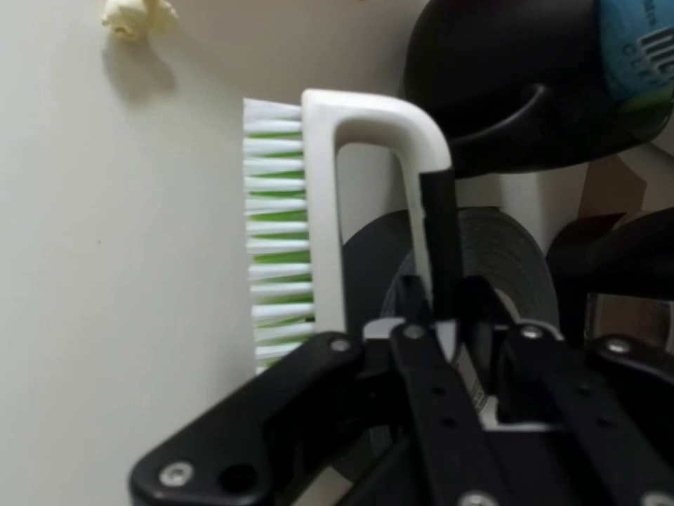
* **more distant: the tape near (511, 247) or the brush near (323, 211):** The tape.
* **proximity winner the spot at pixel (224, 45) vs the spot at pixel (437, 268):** The spot at pixel (437, 268).
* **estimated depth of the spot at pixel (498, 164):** 20.5 cm.
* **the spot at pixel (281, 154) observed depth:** 15.4 cm.
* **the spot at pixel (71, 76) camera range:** 17.7 cm.
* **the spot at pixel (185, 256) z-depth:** 20.4 cm.
